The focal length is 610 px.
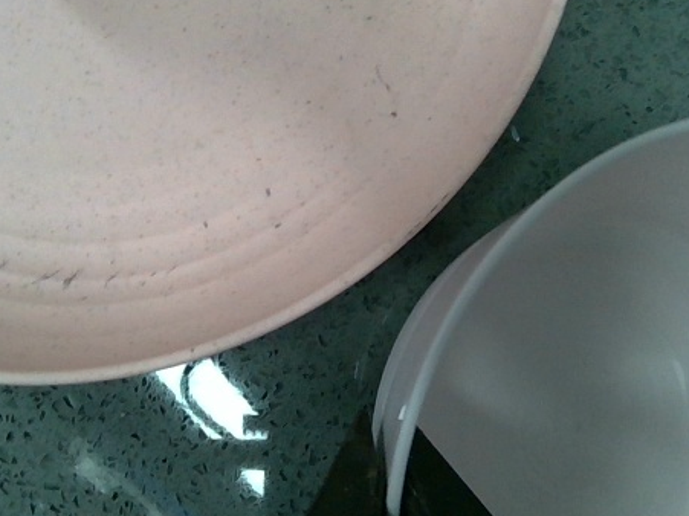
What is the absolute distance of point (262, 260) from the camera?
0.439 ft

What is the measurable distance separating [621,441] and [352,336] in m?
0.068

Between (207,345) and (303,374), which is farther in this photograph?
(303,374)

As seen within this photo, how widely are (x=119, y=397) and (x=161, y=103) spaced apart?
7.2 cm

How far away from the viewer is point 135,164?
14.5 centimetres

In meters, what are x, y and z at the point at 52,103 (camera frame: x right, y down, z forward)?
(-0.071, -0.038, 0.146)

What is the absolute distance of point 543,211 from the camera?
0.298 ft

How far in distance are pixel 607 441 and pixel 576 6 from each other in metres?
0.107

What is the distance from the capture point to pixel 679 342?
143mm

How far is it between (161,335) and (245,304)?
0.019 metres

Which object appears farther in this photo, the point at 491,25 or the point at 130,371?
the point at 491,25

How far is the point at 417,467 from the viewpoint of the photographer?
3.25 inches

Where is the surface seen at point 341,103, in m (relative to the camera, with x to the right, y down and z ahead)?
(-0.001, -0.037, 0.147)

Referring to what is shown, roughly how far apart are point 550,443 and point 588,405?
0.013 meters

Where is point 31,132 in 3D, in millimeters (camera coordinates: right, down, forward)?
(-76, -31, 145)

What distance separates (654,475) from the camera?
0.467 ft

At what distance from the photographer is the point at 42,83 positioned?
147 mm

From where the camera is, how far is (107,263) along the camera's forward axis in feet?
0.458

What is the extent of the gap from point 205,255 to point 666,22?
0.419 feet

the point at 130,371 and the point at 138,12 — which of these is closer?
the point at 130,371

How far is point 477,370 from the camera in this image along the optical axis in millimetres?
137
